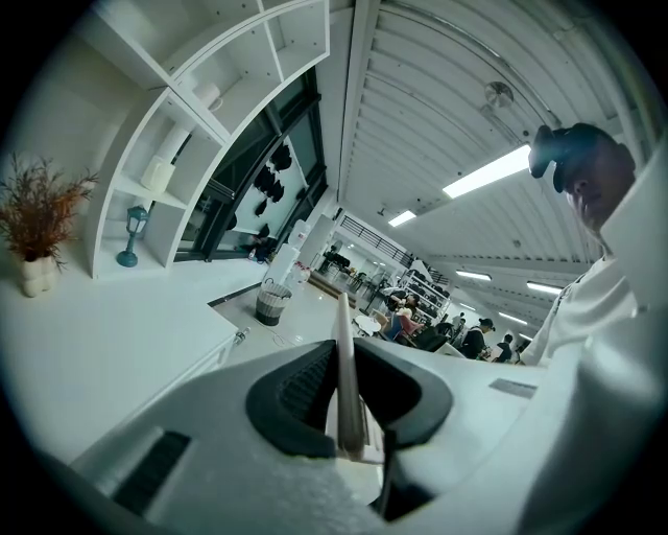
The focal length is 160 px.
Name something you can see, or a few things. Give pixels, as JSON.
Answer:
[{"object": "calculator", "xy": [343, 366]}]

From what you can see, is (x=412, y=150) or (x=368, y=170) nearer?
(x=412, y=150)

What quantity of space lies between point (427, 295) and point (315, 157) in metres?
4.803

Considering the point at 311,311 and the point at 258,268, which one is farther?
the point at 311,311

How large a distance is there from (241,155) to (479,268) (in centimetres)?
508.6

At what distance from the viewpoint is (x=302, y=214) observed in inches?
128.98

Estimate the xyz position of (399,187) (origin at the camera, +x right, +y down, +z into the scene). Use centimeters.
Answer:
(117.9, -150.0, 271.0)

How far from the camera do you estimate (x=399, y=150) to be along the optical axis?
1.893 meters

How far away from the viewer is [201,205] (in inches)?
43.95

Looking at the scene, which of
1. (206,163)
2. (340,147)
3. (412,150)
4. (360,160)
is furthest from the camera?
(360,160)

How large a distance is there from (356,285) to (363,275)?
0.409 meters

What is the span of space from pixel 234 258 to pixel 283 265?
78.1cm

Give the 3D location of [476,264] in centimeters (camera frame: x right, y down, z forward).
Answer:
(342.9, -3.3, 314.5)

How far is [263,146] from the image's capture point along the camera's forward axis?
48.78 inches

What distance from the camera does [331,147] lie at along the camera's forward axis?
2.272 metres

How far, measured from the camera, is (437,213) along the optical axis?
2.566 meters

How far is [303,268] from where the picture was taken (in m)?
3.359

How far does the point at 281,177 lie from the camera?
1.902m
